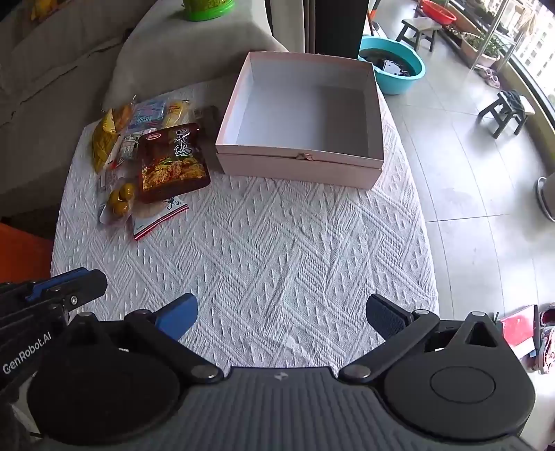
<question>The spot at pixel column 167, row 115 is how far from the spot at pixel column 420, row 73, in meters? Roughly is fine. Digits only.</question>
<answer>1.14</answer>
<question>farther from camera: the spot at pixel column 420, row 73 or the spot at pixel column 399, row 257?</question>
<answer>spot at pixel column 420, row 73</answer>
<question>Which one's nearer, the spot at pixel column 167, row 115 or the spot at pixel column 470, row 231?</question>
<answer>spot at pixel column 167, row 115</answer>
<question>how far away is the spot at pixel column 467, row 119 from the camera in this shot
Measure in meters. Roughly is fine. Digits only.</question>
<answer>1.03</answer>
<question>Compute the norm of the vector from the spot at pixel column 203, row 33 to the spot at pixel column 399, row 257. Measure in meters. Roughly is fine. Digits only.</question>
<answer>0.44</answer>
